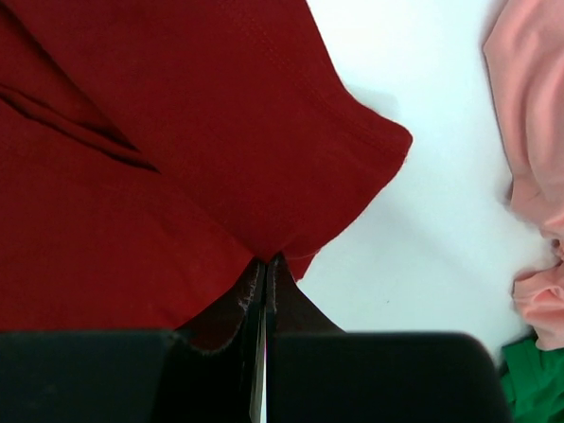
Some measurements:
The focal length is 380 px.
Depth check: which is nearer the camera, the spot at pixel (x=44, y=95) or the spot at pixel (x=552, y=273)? spot at pixel (x=44, y=95)
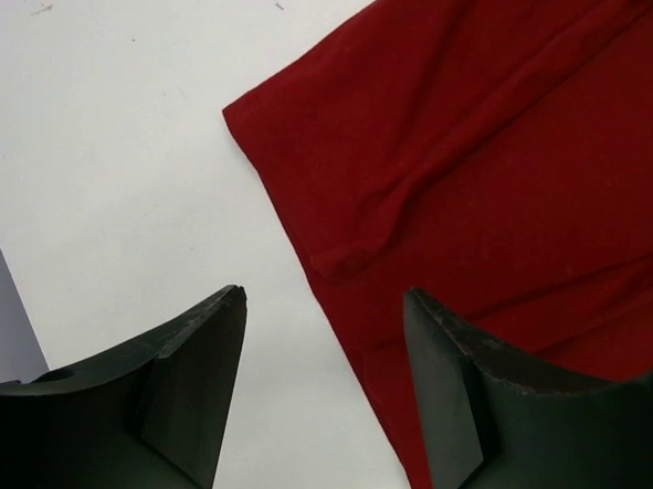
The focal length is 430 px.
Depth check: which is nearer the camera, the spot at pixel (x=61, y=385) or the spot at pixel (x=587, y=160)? spot at pixel (x=61, y=385)
